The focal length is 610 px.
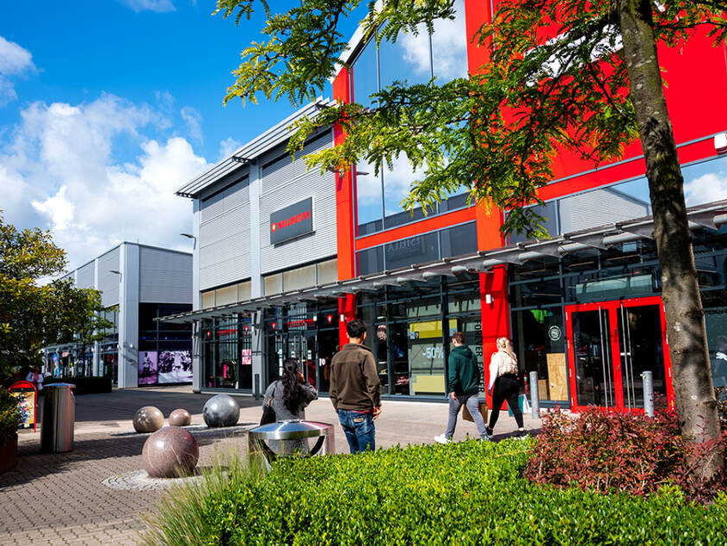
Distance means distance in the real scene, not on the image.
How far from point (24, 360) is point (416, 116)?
28.4 feet

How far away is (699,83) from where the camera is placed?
13225 millimetres

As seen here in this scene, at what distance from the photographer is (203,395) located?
29981 millimetres

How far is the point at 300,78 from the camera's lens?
219 inches

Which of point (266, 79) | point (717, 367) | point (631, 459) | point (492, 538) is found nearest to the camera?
point (492, 538)

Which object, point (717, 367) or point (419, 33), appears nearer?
point (419, 33)

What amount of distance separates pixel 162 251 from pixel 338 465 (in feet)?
151

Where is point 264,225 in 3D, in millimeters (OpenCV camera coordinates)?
(-4581, -2209, 28236)

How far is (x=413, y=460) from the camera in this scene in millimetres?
4844

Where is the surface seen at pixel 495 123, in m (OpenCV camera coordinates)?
(1.41, -1.60, 6.62)

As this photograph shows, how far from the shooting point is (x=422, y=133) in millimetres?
6361

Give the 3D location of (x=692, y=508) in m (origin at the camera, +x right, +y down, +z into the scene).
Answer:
(1.77, 1.27, 3.34)

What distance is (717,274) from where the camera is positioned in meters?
12.4

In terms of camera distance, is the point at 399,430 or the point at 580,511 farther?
the point at 399,430

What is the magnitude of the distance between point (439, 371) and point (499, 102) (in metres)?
13.4

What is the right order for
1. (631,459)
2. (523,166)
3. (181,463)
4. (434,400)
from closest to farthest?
1. (631,459)
2. (523,166)
3. (181,463)
4. (434,400)

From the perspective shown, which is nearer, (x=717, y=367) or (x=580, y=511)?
(x=580, y=511)

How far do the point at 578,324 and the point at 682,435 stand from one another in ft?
36.3

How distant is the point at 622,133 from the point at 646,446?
3.90 metres

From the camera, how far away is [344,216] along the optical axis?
22927mm

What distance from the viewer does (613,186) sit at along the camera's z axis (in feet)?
47.7

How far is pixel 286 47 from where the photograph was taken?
5352 millimetres

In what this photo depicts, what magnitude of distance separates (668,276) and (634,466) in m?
1.30
